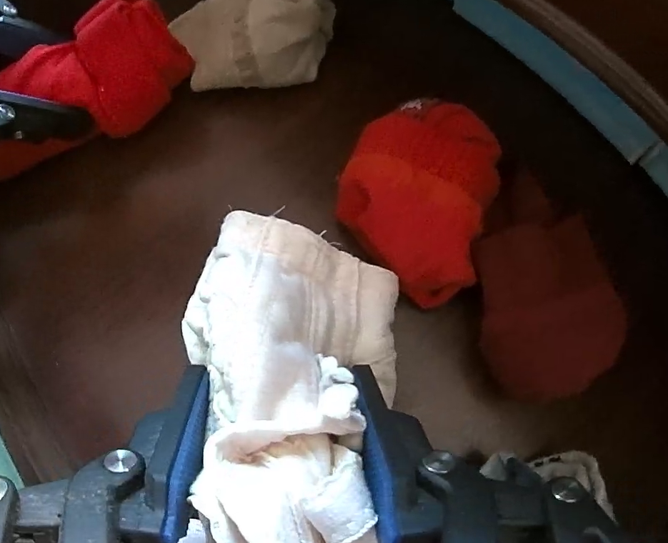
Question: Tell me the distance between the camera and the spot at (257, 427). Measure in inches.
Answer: 3.4 inches.

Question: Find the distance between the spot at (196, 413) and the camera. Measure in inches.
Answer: 3.5 inches.

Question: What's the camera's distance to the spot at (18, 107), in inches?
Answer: 4.6 inches.

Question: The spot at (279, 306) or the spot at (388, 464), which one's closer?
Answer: The spot at (388, 464).

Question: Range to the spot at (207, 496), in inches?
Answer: 3.0 inches.

